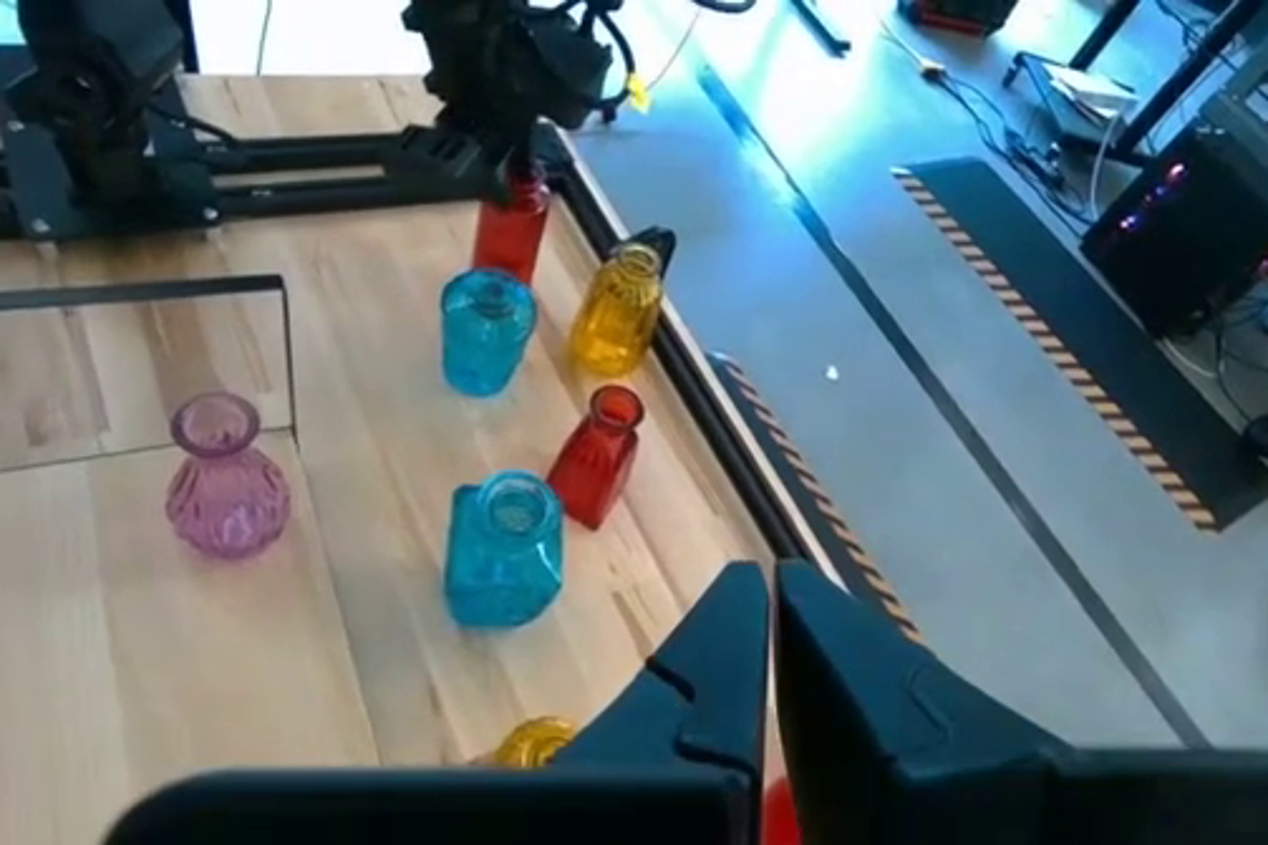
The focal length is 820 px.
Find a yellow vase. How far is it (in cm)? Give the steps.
Location: (611, 336)
Edges: (594, 372), (650, 248)
Span in the image = sqrt((650 - 594)^2 + (372 - 248)^2) = 136 px
True span: about 11.5 cm
Depth = focal length * true span / span in the image = 820 * 11.5 / 136 = 69.3 cm
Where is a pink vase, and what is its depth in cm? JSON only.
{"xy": [230, 488], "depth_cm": 41.6}
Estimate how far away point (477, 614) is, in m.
0.504
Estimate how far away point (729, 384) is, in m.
1.922
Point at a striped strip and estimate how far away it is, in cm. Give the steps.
Location: (959, 238)
Edges: (899, 170), (1212, 530)
Span in the image = sqrt((1212 - 899)^2 + (530 - 170)^2) = 477 px
True span: about 146.8 cm
Depth = focal length * true span / span in the image = 820 * 146.8 / 477 = 252.4 cm
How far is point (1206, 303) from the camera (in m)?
2.638
